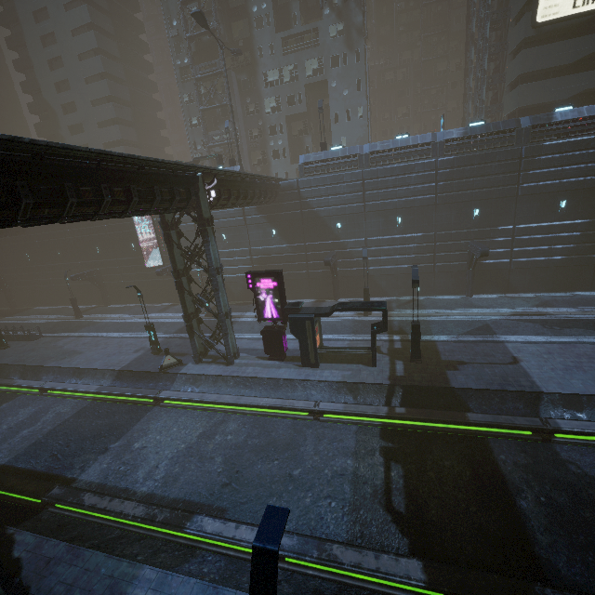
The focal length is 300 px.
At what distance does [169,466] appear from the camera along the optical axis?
13.8m

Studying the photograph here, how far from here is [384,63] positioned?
5519 cm

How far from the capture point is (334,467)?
41.7 ft

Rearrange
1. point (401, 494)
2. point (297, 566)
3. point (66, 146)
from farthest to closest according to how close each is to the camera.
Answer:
point (401, 494) > point (297, 566) > point (66, 146)

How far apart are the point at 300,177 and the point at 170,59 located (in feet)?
220

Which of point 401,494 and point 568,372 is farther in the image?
point 568,372

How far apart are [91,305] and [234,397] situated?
1331 inches

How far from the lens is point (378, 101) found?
58.4 m

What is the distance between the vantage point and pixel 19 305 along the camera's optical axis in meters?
44.3

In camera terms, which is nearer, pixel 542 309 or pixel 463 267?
pixel 542 309

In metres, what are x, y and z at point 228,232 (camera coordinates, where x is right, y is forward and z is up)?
(-7.39, 31.75, 6.90)

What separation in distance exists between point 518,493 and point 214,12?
51060 millimetres

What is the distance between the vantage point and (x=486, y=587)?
307 inches

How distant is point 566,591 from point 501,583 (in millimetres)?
1472

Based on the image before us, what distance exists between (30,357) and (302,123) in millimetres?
40323

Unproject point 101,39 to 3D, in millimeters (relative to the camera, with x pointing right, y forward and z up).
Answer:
(-28738, 43688, 37885)

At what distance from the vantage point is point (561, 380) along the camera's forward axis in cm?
1462

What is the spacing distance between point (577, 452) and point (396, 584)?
942 centimetres

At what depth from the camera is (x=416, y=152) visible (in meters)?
25.1

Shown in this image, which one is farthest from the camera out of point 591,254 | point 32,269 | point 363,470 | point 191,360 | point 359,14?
point 32,269

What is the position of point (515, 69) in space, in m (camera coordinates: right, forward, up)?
(22.88, 31.22, 23.95)

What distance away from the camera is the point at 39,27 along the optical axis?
44375 mm
